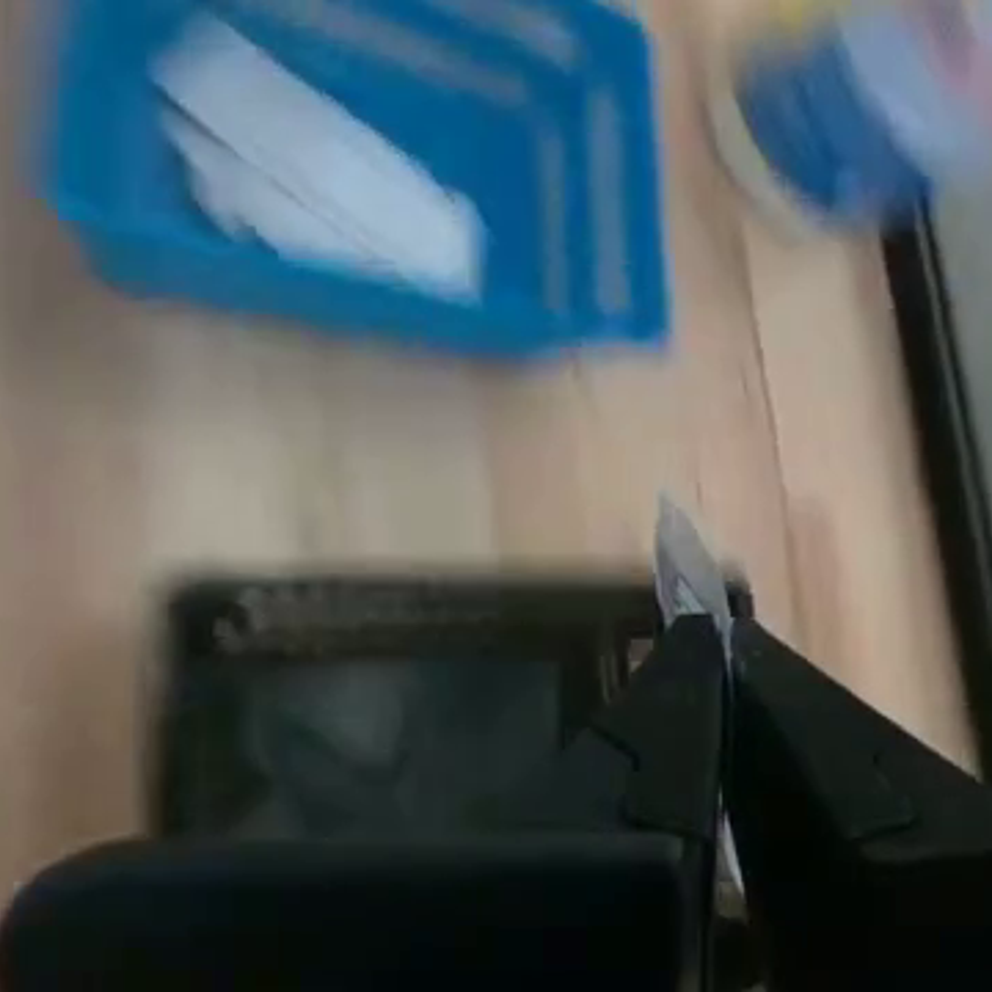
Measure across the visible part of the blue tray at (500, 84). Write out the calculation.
Real size ≈ 15.7 cm
Edges: (48, 179), (657, 179)
Size in pixels = 657 - 48 = 609 px
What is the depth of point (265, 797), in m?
0.201
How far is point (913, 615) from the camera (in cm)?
38.9
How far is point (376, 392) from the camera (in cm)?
26.4
